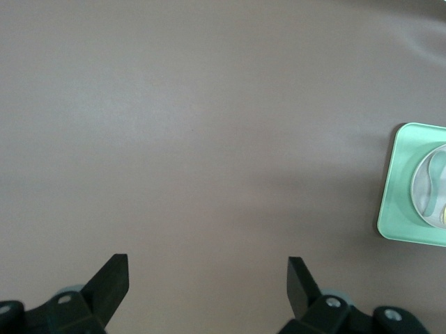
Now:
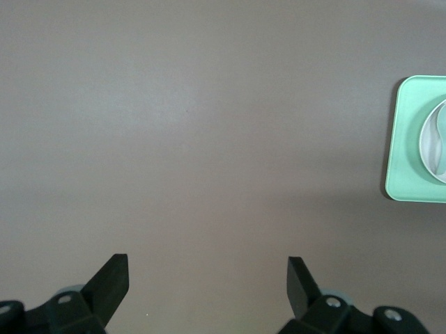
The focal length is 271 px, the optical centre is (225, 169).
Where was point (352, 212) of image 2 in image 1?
[345, 246]
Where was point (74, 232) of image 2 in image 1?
[55, 243]
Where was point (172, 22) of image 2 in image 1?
[188, 41]
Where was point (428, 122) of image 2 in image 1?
[421, 166]
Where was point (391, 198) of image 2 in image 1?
[382, 236]
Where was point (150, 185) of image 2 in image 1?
[144, 201]
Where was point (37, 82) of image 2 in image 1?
[37, 81]
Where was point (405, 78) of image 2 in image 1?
[404, 123]
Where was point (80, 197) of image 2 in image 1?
[67, 207]
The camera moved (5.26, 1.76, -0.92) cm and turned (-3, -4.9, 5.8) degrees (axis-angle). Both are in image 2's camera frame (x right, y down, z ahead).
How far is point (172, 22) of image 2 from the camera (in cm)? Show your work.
In image 1: (188, 41)
Lens distortion: small
With the camera's turn undone = (188, 41) rotated by (3, 4.9, -5.8) degrees = (197, 28)
Parallax in x = 197 - 172 = 25 px
Pixels from centre = 197 - 225 = -28 px
Depth = (focal length * move right - pixels from centre * move ahead) / parallax = (271 * 5.26 - (-28) * (-0.92)) / 25 = (1425.46 - 25.76) / 25 = 1399.7 / 25 = 56.0 cm
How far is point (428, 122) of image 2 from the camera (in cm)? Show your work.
In image 1: (421, 166)
Lens distortion: small
With the camera's turn undone = (421, 166) rotated by (3, 4.9, -5.8) degrees = (457, 129)
Parallax in x = 457 - 428 = 29 px
Pixels from centre = 457 - 225 = 232 px
Depth = (focal length * move right - pixels from centre * move ahead) / parallax = (271 * 5.26 - 232 * (-0.92)) / 29 = (1425.46 - (-213.44)) / 29 = 1638.9 / 29 = 56.5 cm
